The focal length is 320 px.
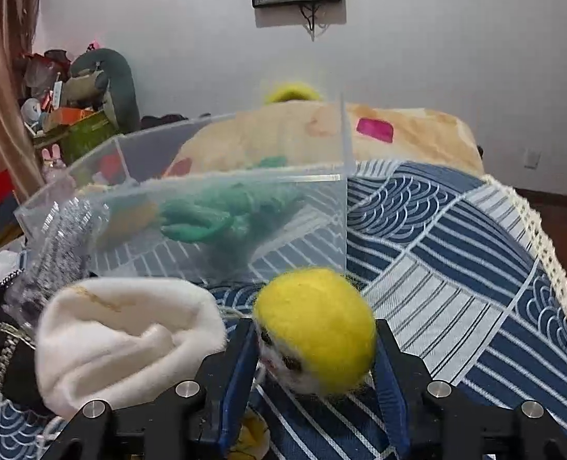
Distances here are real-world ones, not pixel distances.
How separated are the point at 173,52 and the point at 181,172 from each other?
58.17 inches

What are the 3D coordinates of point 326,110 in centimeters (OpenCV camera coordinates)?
(3.8, -11.2, 28.4)

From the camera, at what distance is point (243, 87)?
1490 mm

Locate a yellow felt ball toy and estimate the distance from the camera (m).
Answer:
(319, 330), 0.092 m

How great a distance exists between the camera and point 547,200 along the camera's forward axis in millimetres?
1393

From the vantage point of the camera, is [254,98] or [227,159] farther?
[254,98]

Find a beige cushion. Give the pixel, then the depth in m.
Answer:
(297, 135), 0.304 m

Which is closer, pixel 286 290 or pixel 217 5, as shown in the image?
pixel 286 290

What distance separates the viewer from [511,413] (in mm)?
58

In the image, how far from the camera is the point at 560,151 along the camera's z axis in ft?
4.024

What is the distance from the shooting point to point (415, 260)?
0.587 ft

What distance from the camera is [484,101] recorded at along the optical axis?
4.071 feet

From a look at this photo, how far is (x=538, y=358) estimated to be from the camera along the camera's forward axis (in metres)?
0.109

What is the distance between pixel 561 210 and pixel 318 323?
204.6 cm

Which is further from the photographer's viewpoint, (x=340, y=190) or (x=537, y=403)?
(x=340, y=190)

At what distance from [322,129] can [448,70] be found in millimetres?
1330

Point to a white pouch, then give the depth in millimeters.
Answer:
[127,343], 98 millimeters

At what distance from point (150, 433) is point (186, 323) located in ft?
0.209

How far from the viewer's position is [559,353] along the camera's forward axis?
10.6cm

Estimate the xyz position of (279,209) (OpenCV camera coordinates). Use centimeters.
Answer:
(-0.2, -1.0, 16.2)

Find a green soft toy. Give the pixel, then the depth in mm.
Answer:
(226,215), 169 mm
